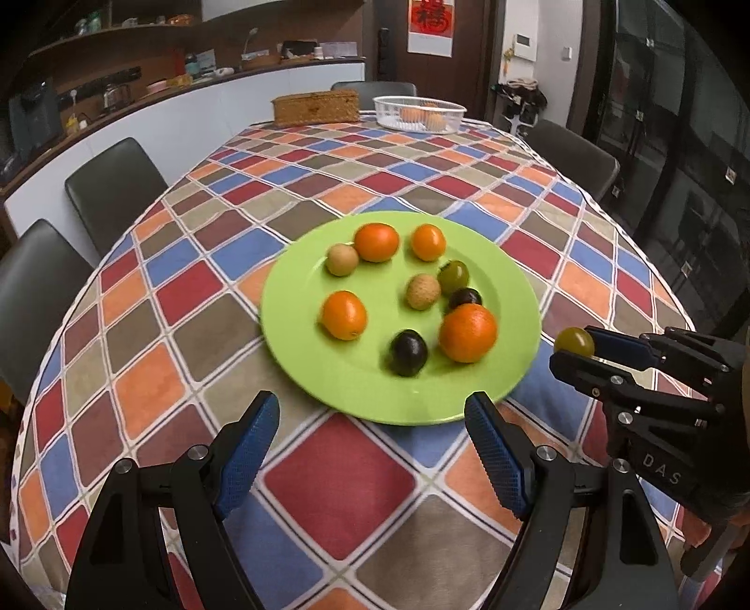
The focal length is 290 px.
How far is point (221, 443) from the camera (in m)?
0.081
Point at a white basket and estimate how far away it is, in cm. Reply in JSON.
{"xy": [423, 115], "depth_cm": 57.4}
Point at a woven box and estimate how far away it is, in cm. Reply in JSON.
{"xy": [324, 106], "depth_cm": 66.1}
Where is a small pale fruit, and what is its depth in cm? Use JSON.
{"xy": [342, 259], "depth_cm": 23.4}
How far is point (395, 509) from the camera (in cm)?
13.6
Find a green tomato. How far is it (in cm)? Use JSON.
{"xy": [574, 339], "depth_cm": 14.3}
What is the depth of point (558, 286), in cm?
25.6
